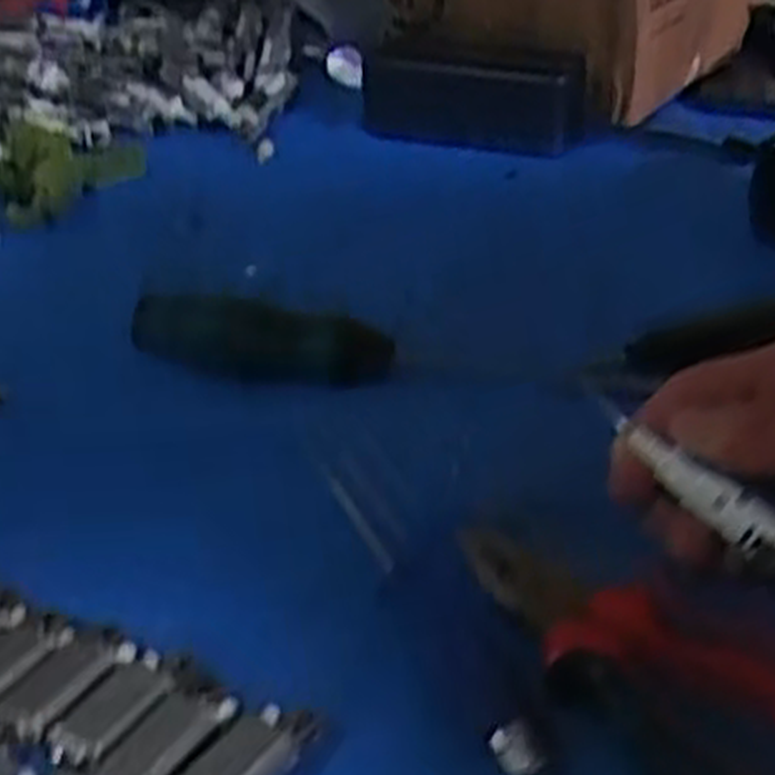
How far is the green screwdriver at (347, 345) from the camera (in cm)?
52.4
